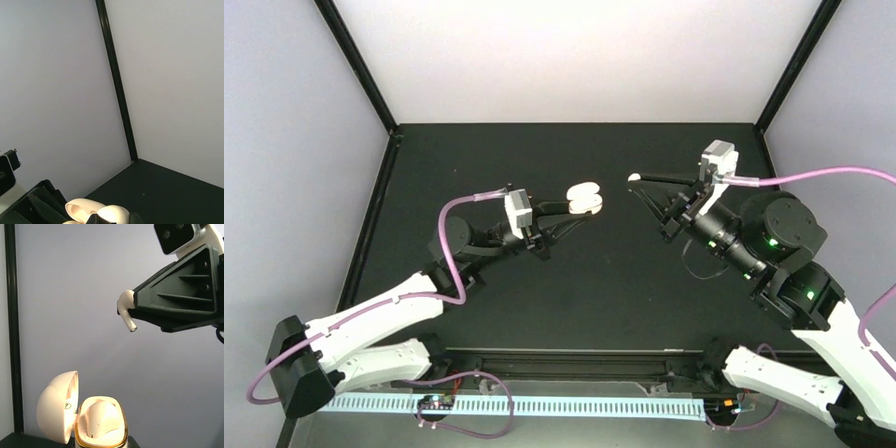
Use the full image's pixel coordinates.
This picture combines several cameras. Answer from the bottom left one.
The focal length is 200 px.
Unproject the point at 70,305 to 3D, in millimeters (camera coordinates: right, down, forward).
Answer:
(-153, -113, 745)

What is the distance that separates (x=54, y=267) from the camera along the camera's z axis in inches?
29.58

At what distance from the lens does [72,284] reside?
736 mm

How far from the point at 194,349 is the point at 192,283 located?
511 millimetres

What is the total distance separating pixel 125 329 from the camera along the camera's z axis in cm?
69.7

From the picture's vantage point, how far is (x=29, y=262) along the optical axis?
78.1cm

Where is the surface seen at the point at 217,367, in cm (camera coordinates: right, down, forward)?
(32.1, 9.5, 63.4)

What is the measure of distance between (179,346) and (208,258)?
504 mm

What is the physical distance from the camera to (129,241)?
672mm

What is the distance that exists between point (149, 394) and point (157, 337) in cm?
19.6

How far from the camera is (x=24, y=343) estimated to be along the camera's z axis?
81.6cm

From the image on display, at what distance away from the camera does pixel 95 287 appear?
28.10 inches

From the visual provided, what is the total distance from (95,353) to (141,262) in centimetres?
34.8

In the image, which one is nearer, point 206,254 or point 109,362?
point 206,254

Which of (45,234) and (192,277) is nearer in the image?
(192,277)

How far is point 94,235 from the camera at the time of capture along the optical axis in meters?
0.703
